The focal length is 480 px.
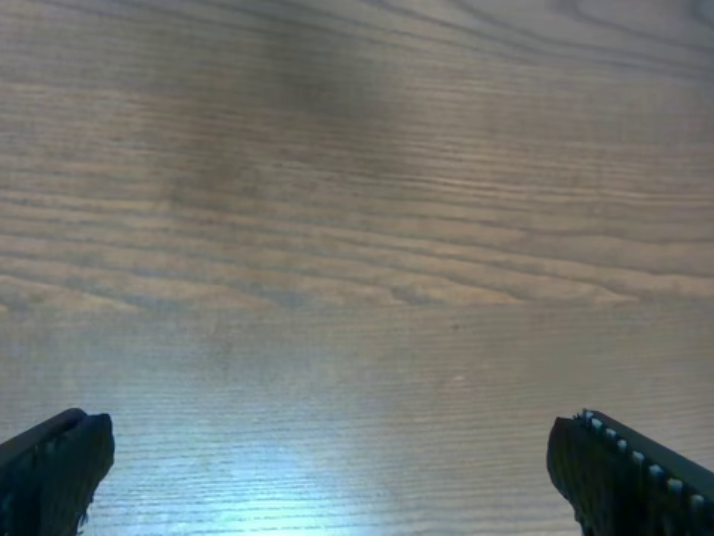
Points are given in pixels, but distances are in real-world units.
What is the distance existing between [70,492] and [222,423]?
23.2cm

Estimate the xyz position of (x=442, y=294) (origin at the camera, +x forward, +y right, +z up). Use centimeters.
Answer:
(35.1, 6.1, -1.9)

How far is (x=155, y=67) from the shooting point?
0.311 meters

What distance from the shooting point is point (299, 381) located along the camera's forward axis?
31.8 cm

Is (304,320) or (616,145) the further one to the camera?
(616,145)

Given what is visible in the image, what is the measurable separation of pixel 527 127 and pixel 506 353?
0.577 ft

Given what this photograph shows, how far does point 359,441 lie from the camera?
325 millimetres

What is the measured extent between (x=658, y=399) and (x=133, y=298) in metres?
0.400

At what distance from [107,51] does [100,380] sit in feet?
0.688

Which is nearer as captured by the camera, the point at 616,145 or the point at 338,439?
the point at 338,439

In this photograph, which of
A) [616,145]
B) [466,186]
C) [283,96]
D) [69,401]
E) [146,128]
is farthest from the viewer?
[616,145]

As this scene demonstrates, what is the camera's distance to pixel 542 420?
0.363 m

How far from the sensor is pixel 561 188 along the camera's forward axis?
0.387 metres

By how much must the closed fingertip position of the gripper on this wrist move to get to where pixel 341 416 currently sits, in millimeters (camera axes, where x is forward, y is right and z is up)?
(228, -5, -65)

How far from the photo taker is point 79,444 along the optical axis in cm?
8.3

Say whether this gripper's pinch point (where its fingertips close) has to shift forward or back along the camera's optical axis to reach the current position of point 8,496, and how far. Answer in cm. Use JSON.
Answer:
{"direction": "back", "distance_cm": 3.0}

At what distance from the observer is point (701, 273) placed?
1.366ft

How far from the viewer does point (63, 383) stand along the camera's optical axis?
0.917 feet

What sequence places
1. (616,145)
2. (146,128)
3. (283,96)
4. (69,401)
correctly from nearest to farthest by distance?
(69,401) < (146,128) < (283,96) < (616,145)

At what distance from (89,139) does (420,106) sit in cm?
22.8

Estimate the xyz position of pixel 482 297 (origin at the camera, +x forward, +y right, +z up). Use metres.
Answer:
(0.359, 0.091, -0.021)

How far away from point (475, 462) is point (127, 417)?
236 millimetres

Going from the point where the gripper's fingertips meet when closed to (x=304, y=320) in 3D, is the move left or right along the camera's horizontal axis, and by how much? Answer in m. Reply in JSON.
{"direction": "left", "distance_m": 0.030}

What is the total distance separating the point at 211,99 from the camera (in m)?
0.319

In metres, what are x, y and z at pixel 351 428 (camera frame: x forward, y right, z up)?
(0.324, -0.004, -0.107)

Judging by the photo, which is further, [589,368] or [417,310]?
[589,368]

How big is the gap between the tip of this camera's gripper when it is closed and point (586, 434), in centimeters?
4.8
